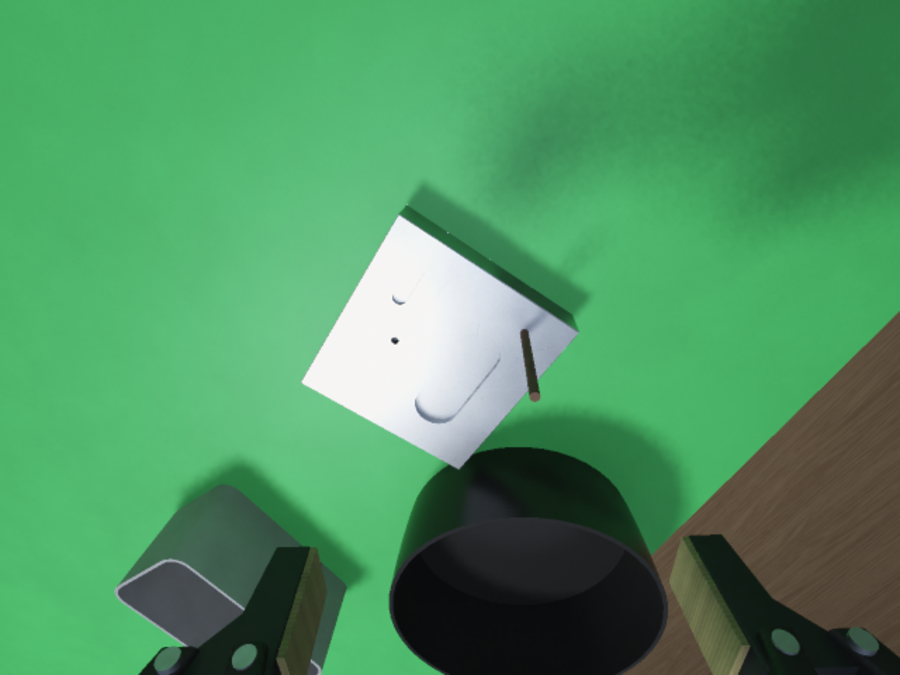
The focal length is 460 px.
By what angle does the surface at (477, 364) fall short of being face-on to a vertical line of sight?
0 degrees
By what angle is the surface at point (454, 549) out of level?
0 degrees
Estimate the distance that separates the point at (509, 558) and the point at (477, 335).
6.9 inches
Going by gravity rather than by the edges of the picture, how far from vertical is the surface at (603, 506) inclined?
3 degrees
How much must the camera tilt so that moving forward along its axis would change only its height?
26 degrees
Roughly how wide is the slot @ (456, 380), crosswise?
0.9 inches
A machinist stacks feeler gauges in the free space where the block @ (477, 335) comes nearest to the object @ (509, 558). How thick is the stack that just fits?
0.3 inches
